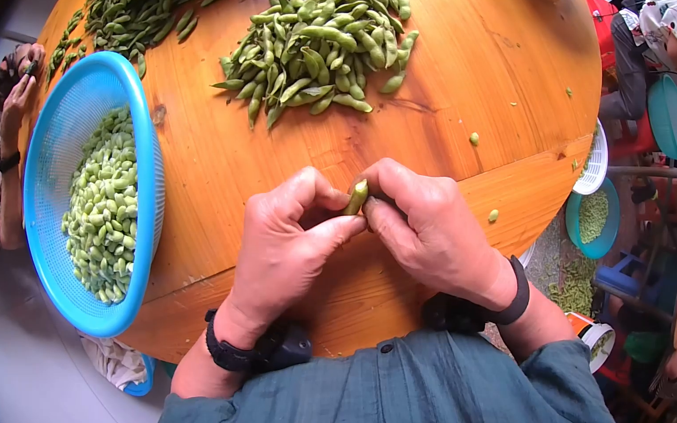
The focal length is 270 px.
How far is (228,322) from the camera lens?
0.615 feet

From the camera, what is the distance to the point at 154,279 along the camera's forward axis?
0.866 ft

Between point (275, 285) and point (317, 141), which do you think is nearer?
point (275, 285)

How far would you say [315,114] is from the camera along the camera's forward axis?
24.4 cm

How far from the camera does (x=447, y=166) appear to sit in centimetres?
24.8

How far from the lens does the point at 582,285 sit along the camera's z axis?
1.045 m

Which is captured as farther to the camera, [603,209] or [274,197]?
[603,209]

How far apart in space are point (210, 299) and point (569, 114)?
1.604 feet

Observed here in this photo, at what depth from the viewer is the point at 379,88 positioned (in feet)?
0.789

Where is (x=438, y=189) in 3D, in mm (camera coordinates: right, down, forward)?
(66, -15, 172)

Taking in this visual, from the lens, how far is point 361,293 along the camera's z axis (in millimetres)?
263

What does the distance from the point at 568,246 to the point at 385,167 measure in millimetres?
1459

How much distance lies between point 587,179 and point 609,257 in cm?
76.1

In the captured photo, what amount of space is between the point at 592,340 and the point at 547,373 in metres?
1.323

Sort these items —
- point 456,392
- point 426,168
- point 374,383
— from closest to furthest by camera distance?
point 456,392 < point 374,383 < point 426,168

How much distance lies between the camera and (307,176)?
0.185 metres

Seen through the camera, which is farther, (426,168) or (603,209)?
(603,209)

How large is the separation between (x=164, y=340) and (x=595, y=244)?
182.3 cm

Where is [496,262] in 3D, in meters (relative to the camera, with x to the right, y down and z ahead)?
(0.121, 0.038, 0.182)

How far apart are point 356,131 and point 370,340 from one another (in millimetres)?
215

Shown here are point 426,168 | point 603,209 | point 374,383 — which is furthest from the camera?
point 603,209

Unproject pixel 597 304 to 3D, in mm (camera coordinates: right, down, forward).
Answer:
(1601, 554, 1032)

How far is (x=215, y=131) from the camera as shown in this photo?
0.247m
